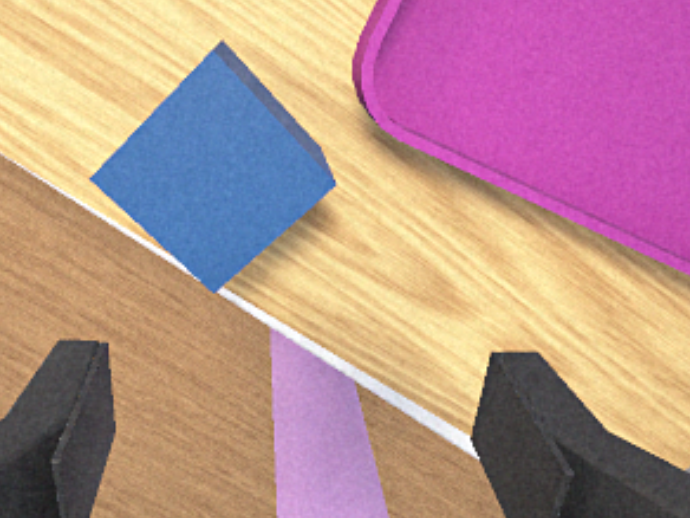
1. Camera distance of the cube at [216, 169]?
about 19.5 centimeters
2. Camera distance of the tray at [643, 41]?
about 25.3 centimeters
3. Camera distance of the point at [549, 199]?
about 25.0 centimeters
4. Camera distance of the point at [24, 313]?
about 118.9 centimeters
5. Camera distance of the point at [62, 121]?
about 23.6 centimeters
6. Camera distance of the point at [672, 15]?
about 25.1 centimeters
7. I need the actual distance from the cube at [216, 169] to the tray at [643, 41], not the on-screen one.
about 17.0 centimeters
